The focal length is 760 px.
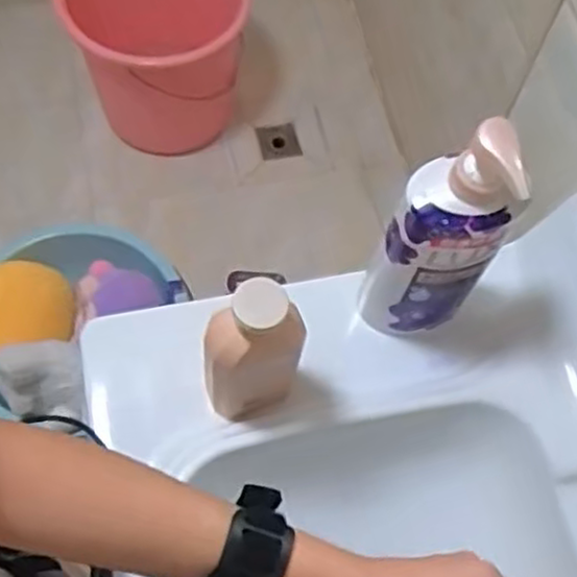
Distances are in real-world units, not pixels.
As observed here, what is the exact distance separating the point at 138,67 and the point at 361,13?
2.520ft

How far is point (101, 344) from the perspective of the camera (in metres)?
0.666

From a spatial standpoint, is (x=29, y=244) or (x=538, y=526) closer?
(x=538, y=526)

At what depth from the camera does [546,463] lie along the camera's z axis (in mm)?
620

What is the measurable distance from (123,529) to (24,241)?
33.09 inches

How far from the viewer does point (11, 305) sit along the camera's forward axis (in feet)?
3.685

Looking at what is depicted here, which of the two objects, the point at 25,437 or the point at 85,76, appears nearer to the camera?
the point at 25,437

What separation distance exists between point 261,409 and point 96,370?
151mm

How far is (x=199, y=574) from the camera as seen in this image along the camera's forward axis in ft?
1.309

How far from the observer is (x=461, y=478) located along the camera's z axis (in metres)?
0.642

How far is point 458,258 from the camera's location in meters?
0.544

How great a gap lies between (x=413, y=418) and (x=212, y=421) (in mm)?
169

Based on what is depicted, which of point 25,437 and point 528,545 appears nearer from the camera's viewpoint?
point 25,437

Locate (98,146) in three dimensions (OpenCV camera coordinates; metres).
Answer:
(-0.389, -0.290, 1.581)

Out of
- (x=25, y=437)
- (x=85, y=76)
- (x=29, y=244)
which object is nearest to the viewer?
(x=25, y=437)

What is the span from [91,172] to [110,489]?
127.8 cm

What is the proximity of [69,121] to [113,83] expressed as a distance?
0.326 m

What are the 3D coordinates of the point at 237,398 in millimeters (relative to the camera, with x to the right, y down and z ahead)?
(-40, 88, 600)

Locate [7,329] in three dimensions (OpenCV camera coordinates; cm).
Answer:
(-41.1, 6.1, 112.3)

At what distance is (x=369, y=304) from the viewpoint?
656 millimetres

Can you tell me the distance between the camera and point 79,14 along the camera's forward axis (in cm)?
150.4

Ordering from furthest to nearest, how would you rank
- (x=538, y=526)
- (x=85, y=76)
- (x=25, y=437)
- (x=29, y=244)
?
(x=85, y=76)
(x=29, y=244)
(x=538, y=526)
(x=25, y=437)

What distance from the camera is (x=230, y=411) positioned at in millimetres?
621
